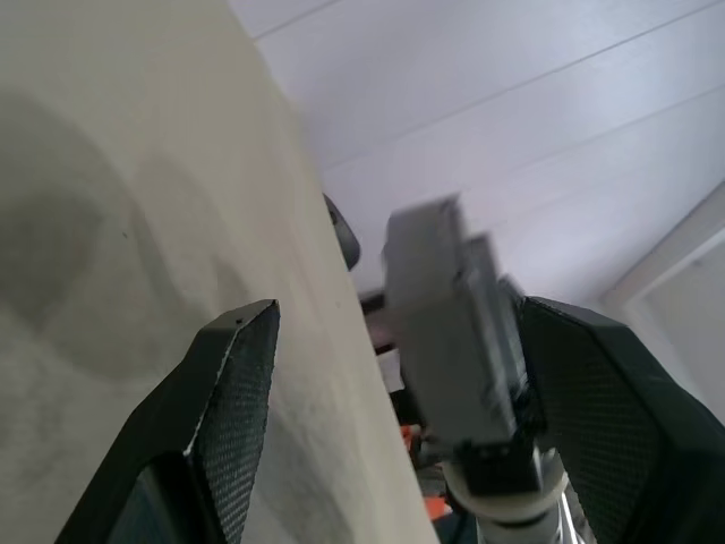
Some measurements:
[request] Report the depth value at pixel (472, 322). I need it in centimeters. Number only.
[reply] 11
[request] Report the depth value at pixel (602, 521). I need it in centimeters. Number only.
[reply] 7
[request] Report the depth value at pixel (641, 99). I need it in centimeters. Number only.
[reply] 100
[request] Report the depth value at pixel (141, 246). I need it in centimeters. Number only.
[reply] 20
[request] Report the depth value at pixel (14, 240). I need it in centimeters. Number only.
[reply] 13
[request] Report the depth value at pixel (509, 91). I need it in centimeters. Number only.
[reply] 92
